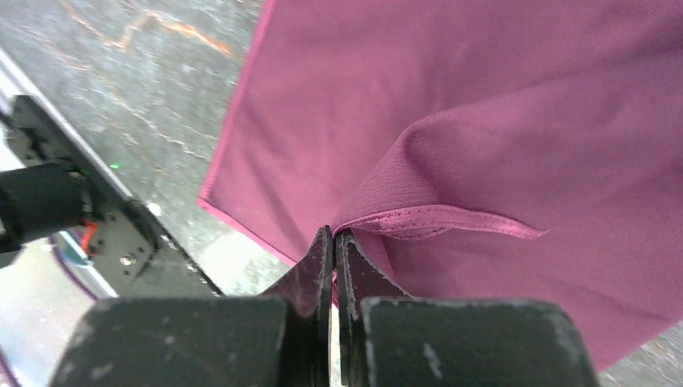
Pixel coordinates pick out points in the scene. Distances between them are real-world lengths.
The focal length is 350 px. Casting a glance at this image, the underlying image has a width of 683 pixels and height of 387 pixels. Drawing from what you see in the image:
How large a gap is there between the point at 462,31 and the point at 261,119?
0.136m

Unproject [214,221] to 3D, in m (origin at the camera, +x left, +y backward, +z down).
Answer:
(0.102, -0.285, 0.022)

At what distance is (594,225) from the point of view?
17.4cm

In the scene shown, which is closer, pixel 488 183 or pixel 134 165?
pixel 488 183

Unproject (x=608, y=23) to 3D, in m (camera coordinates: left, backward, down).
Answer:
(-0.121, -0.155, -0.077)

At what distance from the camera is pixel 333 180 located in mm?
231

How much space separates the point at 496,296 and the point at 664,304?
7.6cm

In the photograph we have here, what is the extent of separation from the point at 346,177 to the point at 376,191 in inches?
3.69

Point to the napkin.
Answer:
(435, 219)

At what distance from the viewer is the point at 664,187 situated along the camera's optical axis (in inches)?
6.22

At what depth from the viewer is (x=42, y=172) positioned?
296mm

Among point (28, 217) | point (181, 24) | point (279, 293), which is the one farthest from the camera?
point (28, 217)

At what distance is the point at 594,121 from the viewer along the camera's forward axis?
159 mm

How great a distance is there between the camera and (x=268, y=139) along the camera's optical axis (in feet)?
0.791

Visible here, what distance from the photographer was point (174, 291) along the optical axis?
32.8cm

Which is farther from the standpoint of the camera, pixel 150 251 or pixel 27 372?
pixel 27 372

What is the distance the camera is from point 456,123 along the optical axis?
0.168 meters
